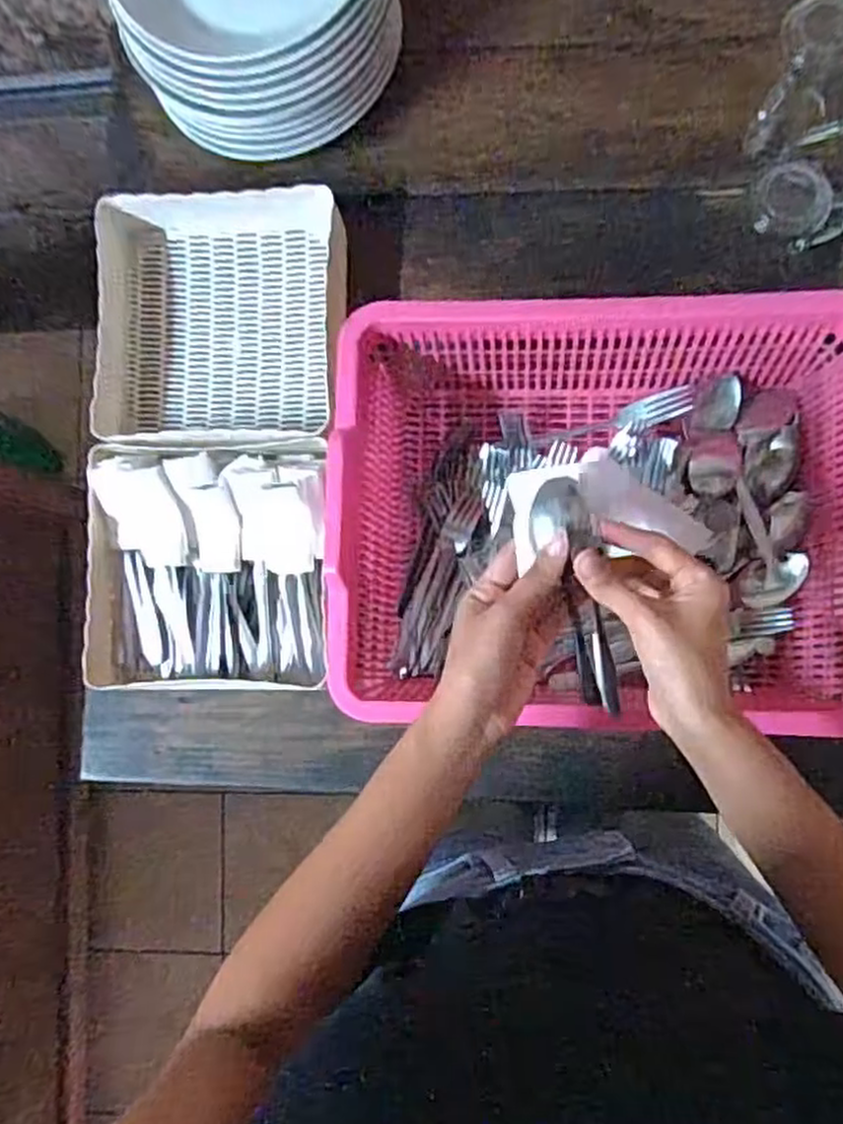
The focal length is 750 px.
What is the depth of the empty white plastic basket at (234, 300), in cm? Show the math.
Edge pixels: (231, 192), (231, 446)
Actual size ~ 22.7 cm
Size in the image = 446 - 192 = 254 px
Distance = focal length * actual size / size in the image = 750 * 22.7 / 254 = 67.0 cm
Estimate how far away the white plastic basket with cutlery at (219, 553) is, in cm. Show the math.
Edge pixels: (208, 450), (210, 684)
Actual size ~ 20.2 cm
Size in the image = sqrt((210 - 208)**2 + (684 - 450)**2) = 234 px
Distance = focal length * actual size / size in the image = 750 * 20.2 / 234 = 64.7 cm
